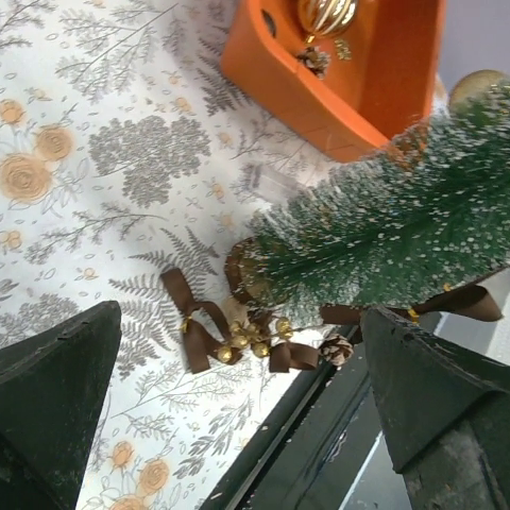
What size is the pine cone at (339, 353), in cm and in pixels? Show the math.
Real size ≈ 3.7 cm
Opposite edges: (326, 340), (347, 361)
Apparent size = √((347 − 326)² + (361 − 340)²) = 30 px
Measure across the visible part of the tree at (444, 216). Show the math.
Real size ≈ 9.0 cm
Opposite edges: (403, 134), (475, 277)
Apparent size = √((475 − 403)² + (277 − 134)²) = 160 px
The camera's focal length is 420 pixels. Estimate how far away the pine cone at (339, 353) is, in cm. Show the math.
Distance from the camera = focal length × real size / apparent size = 420 × 3.7 / 30 = 51.8 cm
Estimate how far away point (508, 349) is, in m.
0.711
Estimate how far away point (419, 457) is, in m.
0.100
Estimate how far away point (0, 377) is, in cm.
7.9
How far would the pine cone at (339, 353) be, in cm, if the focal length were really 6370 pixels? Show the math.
Distance from the camera = focal length × real size / apparent size = 6370 × 3.7 / 30 = 785.6 cm
